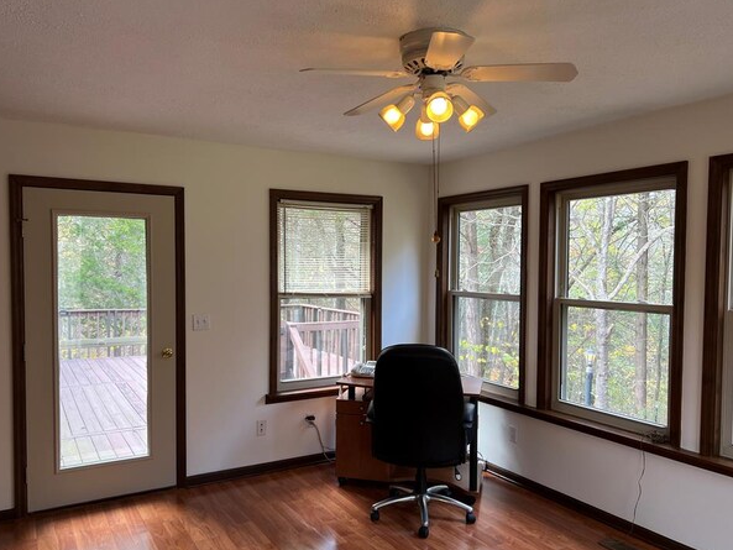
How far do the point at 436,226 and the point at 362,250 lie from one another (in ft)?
2.20

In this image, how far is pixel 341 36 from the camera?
202 centimetres

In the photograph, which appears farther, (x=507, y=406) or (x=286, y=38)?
(x=507, y=406)

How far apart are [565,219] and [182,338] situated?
2.66 m

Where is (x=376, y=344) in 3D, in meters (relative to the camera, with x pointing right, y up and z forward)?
(0.08, -0.56, 4.55)

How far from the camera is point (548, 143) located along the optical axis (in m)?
3.72

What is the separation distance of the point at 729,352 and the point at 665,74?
140 centimetres

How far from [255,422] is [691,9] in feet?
11.3

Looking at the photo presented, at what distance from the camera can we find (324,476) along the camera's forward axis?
4.01 m

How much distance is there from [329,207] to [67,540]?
2.72 metres

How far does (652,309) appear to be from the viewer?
318cm

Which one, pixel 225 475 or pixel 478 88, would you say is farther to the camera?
pixel 225 475

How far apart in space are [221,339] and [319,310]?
0.80m

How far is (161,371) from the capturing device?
12.0 feet

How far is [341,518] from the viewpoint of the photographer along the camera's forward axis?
131 inches

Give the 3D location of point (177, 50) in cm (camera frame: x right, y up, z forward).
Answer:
(-72, 86, 215)

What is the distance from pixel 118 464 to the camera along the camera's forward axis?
11.6 feet

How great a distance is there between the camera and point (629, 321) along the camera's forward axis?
333cm

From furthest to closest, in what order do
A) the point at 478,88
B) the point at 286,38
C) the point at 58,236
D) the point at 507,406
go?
the point at 507,406
the point at 58,236
the point at 478,88
the point at 286,38

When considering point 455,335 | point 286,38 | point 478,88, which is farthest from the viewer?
point 455,335

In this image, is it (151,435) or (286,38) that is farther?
(151,435)

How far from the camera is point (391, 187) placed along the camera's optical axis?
4583 millimetres

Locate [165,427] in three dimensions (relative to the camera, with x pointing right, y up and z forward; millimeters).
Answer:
(-1334, -1006, 3690)
